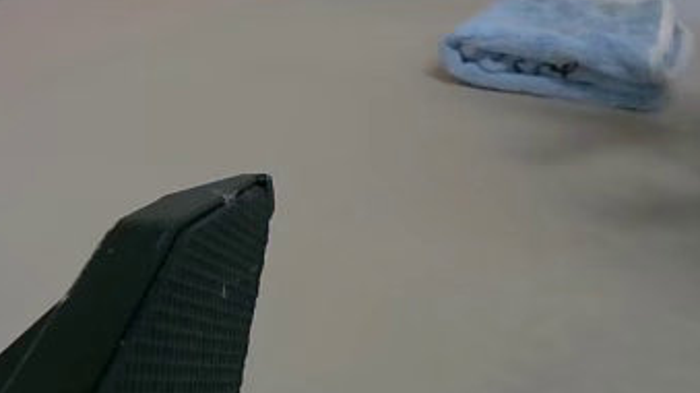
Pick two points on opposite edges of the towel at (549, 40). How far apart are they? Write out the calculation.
Actual span ≈ 14.9 cm
Endpoints: (457, 29), (688, 58)
Span in pixels = √((688 - 457)² + (58 - 29)²) = 233 px
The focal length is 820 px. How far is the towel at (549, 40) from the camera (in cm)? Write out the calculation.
Depth = focal length × actual span / span in pixels = 820 × 14.9 / 233 = 52.4 cm
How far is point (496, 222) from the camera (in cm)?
33.8
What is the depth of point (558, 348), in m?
0.26
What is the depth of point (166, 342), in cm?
7.1
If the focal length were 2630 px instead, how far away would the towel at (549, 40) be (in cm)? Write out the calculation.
Depth = focal length × actual span / span in pixels = 2630 × 14.9 / 233 = 168.2 cm
